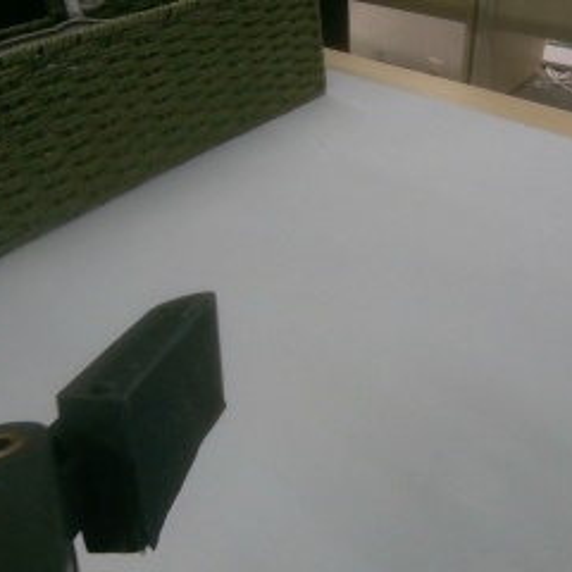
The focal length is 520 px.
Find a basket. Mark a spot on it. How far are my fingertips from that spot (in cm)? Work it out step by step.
Where the fingertips would meet: pixel (402, 316), depth ≈ 11.2 cm
Basket: pixel (10, 137), depth ≈ 33.4 cm
Forward = object depth - fingertip depth = 33.4 - 11.2 = 22.2 cm
Right of the fingertips ≈ -23.7 cm
Down from the fingertips ≈ -10.3 cm
Total distance = sqrt(forward^2 + right^2 + down^2) = sqrt(22.2^2 + (-23.7)^2 + (-10.3)^2) = 34.1 cm
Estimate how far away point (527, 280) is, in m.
0.325
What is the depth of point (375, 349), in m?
0.289
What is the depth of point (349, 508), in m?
0.223
